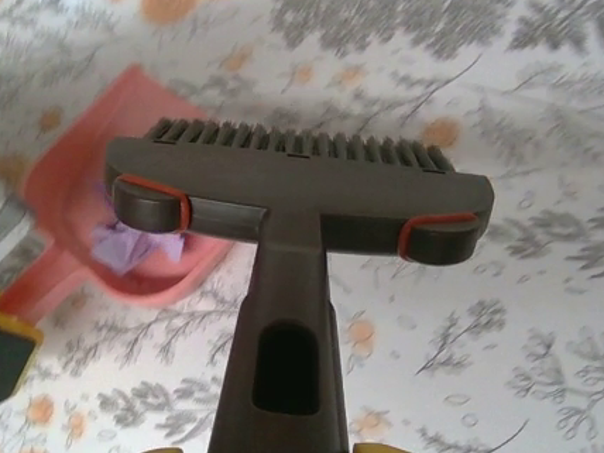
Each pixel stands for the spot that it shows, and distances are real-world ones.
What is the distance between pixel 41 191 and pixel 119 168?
180 mm

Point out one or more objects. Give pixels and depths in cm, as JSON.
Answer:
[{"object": "brush", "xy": [295, 186], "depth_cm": 18.8}]

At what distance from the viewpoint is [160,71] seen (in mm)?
373

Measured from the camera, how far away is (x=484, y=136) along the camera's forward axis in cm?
31.5

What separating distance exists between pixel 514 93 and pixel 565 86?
0.03 metres

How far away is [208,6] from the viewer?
1.246ft

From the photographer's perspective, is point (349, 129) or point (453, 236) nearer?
point (453, 236)

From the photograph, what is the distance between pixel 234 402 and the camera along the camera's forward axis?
0.09m

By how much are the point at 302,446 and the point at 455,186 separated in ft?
0.46

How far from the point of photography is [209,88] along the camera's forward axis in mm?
361

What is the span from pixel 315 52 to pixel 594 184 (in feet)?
0.58

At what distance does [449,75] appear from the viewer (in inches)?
13.00

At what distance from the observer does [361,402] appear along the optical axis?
0.937ft

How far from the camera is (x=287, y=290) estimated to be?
0.13 m

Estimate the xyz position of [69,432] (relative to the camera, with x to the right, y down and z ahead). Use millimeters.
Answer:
(-138, 123, 310)

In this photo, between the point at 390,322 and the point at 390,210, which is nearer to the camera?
the point at 390,210

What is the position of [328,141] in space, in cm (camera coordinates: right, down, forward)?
(1.0, -3.4, 23.1)

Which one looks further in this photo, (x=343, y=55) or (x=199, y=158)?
(x=343, y=55)
